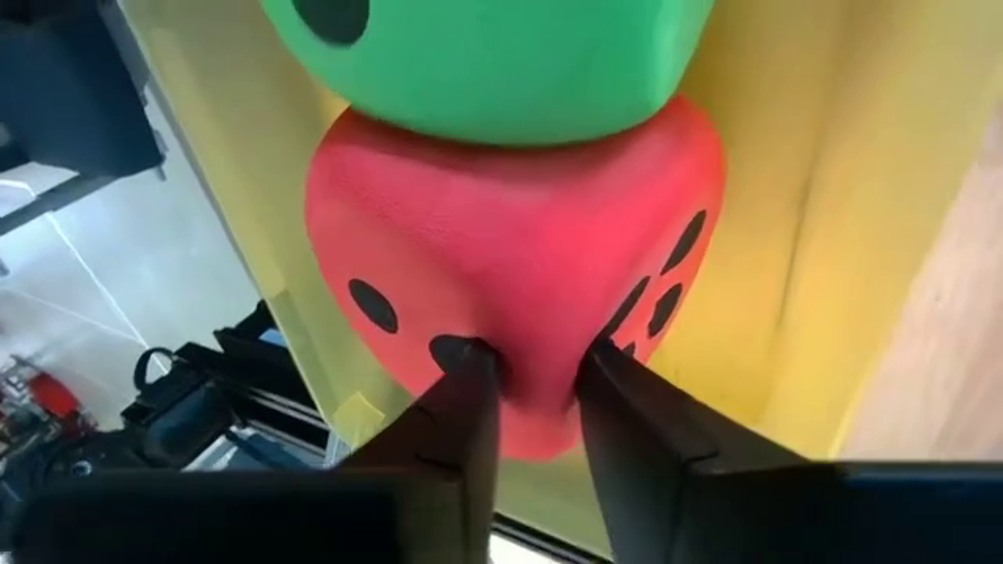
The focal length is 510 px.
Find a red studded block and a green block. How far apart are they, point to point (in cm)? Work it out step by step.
Red studded block: pixel (524, 249), depth ≈ 8.9 cm
Green block: pixel (527, 72), depth ≈ 7.7 cm
Difference in the image plane ≈ 2.6 cm
Depth difference = 8.9 - 7.7 = 1.2 cm
Total distance = sqrt(difference in the image plane^2 + depth difference^2) = sqrt(2.6^2 + 1.2^2) = 2.9 cm
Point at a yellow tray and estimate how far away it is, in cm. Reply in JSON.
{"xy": [843, 86], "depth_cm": 11.8}
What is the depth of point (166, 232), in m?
2.111
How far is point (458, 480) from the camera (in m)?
0.056
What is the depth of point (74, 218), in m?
2.433
